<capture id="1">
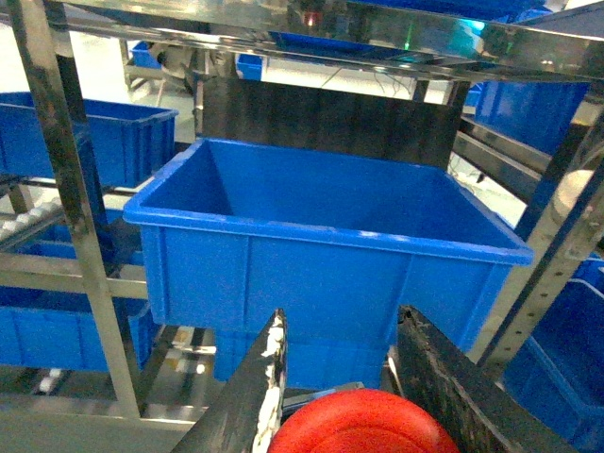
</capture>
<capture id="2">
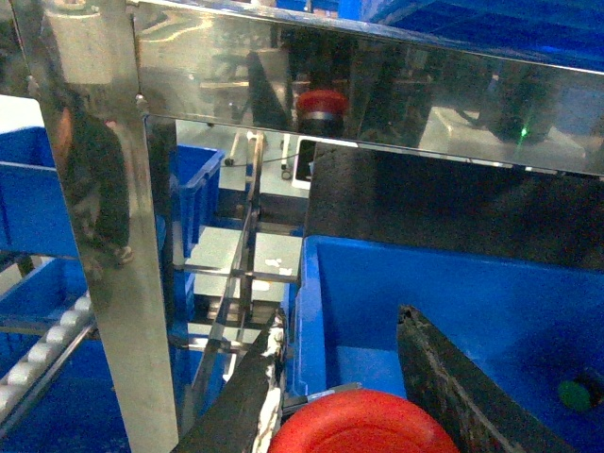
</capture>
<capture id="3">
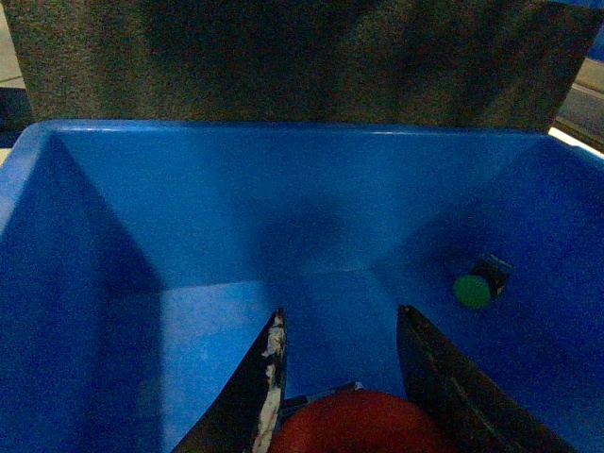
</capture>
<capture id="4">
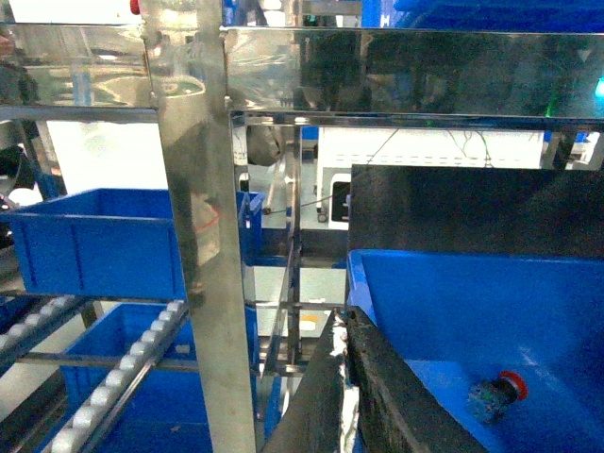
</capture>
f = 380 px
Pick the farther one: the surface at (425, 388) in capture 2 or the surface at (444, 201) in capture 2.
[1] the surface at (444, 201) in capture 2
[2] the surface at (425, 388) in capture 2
[1]
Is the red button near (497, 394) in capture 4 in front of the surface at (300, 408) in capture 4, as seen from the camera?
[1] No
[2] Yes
[1]
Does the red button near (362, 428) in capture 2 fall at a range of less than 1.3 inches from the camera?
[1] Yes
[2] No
[2]
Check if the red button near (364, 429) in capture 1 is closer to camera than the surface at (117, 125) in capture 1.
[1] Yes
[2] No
[1]
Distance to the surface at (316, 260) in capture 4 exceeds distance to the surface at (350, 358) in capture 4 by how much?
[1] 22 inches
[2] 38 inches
[2]
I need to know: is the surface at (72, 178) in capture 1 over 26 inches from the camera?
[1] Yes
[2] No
[2]
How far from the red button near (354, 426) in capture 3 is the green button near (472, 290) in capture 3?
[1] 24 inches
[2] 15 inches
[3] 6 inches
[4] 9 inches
[2]
